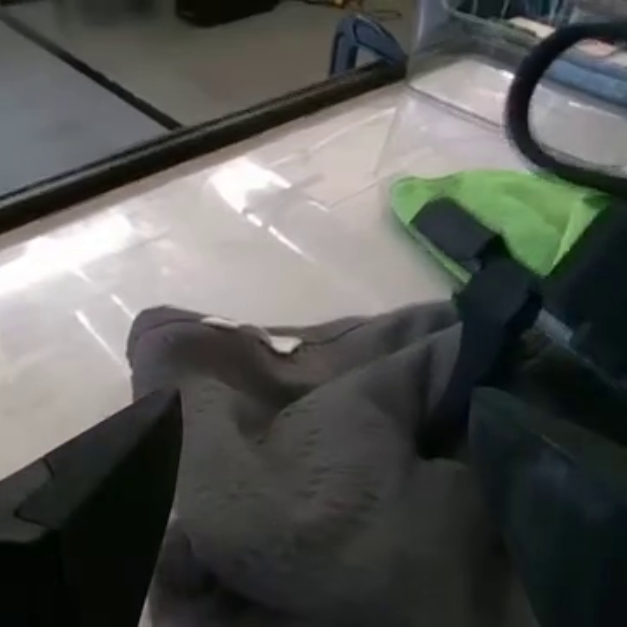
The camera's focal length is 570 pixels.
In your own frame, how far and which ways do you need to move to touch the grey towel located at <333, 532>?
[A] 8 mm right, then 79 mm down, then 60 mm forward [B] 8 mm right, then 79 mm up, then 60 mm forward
A
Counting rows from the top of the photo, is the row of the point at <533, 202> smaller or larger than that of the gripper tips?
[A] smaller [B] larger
A
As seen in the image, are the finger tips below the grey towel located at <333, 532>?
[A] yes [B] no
B
